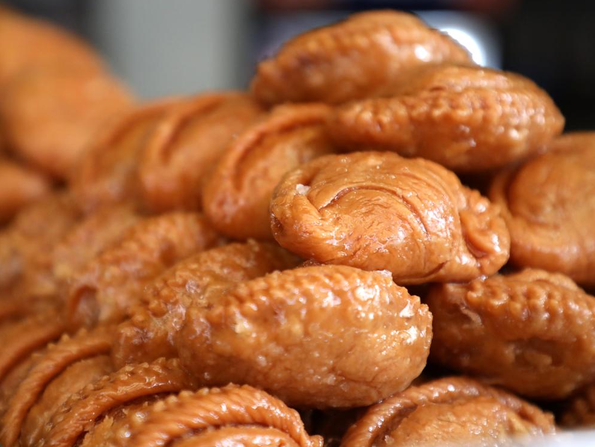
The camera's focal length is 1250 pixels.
**How long is the golden brown sweet @ (310, 337) at its longest point?**
80 millimeters

**depth of the golden brown sweet @ (310, 337)**
390 millimeters

